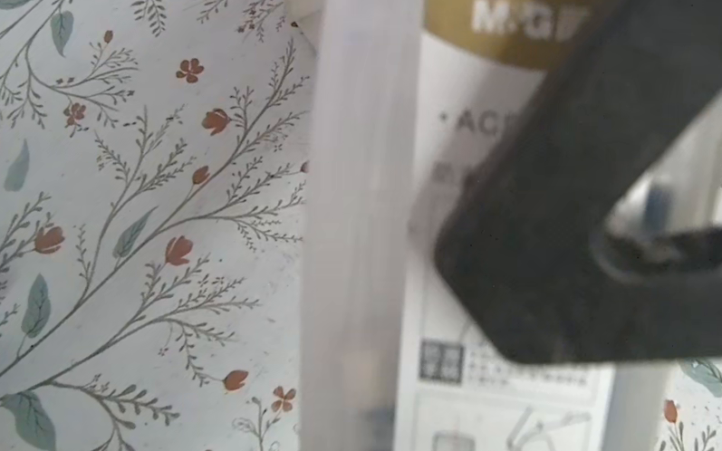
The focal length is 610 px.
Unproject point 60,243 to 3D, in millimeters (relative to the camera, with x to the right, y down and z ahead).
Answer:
(-153, 7, 362)

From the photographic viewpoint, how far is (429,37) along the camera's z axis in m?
0.069

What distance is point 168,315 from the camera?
334mm

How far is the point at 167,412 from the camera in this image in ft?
1.046

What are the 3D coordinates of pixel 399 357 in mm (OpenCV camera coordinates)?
(6, 16, 84)

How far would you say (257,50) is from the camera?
37.6 cm

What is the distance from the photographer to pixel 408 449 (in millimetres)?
87

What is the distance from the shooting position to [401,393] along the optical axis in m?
0.085

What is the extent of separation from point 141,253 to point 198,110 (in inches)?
3.17

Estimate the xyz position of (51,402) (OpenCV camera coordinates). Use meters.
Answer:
(-0.143, 0.078, 0.334)

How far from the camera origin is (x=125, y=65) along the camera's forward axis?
0.392 m

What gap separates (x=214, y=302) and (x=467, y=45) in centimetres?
28.1

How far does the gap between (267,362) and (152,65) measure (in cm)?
18.5

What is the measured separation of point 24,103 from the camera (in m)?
0.398

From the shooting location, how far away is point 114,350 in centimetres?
33.5

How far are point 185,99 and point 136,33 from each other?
2.32 inches
